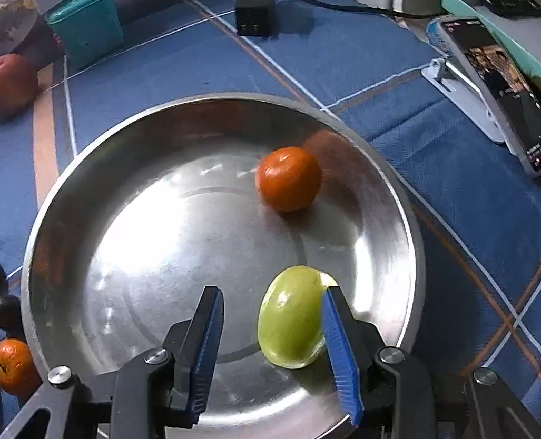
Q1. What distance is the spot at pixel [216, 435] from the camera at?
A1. 13.4 cm

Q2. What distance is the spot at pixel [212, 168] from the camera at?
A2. 22.3 cm

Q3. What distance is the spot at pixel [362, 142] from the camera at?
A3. 18.8 cm

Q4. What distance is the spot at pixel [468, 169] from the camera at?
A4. 21.7 cm

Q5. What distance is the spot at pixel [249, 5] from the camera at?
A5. 28.0 cm

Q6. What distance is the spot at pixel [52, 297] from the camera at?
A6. 16.2 cm

